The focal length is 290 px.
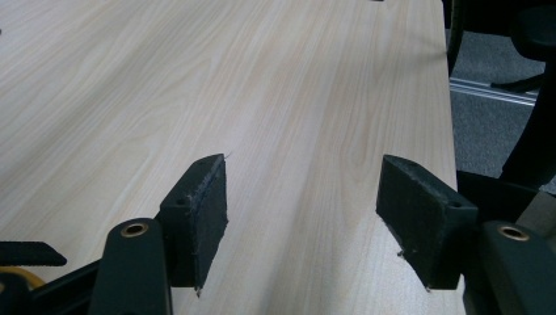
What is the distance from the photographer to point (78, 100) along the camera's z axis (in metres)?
0.258

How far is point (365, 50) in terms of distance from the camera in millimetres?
303

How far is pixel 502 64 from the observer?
4.525 feet

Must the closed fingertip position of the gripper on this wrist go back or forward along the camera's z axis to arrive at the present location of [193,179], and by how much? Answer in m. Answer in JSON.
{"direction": "back", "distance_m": 0.031}

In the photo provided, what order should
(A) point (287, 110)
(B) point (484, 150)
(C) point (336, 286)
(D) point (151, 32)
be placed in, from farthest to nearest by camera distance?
(B) point (484, 150) > (D) point (151, 32) > (A) point (287, 110) > (C) point (336, 286)

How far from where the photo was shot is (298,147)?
228mm

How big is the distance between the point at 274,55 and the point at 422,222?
0.256 metres

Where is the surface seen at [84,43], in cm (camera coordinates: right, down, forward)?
(-21.4, -12.6, 31.2)

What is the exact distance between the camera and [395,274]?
0.557 ft

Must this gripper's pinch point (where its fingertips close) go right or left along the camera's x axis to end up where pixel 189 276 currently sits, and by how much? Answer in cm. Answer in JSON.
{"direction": "left", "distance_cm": 3.3}

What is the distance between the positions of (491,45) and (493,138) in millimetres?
685

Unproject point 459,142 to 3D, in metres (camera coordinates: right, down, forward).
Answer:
(0.705, -0.060, 1.099)

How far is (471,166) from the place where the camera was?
103.4 centimetres

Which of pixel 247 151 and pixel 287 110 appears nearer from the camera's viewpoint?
pixel 247 151

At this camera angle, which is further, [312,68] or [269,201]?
[312,68]

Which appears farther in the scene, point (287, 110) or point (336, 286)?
point (287, 110)

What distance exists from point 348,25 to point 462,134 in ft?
3.364

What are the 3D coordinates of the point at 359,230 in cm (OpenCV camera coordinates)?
(5.4, 4.8, 18.7)

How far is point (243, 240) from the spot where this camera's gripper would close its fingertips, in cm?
9.0

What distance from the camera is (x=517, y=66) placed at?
1.374m

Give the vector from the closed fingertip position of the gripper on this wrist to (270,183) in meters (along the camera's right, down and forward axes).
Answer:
(-0.015, 0.011, 0.095)

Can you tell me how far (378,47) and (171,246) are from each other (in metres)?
0.305

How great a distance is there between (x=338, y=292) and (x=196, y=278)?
0.117 meters

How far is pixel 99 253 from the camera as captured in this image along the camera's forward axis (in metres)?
0.178

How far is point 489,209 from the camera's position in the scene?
37.1 cm

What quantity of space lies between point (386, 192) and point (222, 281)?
11.6cm

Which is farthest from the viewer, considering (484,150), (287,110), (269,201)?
(484,150)
